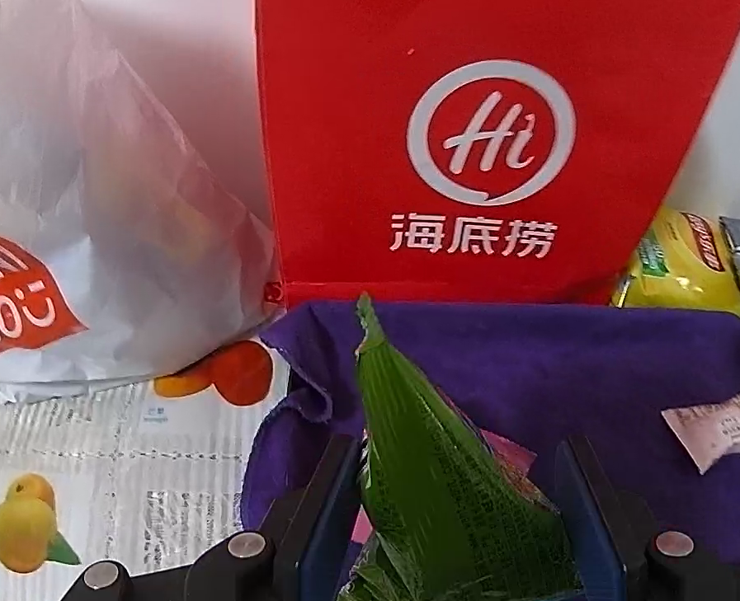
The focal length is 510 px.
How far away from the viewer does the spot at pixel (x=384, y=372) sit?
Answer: About 93mm.
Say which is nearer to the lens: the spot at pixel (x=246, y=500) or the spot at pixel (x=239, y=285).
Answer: Going with the spot at pixel (x=246, y=500).
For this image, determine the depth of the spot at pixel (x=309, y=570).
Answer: 73mm, roughly.
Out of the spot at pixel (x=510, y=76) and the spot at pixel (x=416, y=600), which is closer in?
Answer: Should be the spot at pixel (x=416, y=600).
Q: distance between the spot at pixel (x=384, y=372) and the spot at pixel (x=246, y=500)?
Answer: Just about 165mm.
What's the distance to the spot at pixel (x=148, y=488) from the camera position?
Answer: That's 263mm.
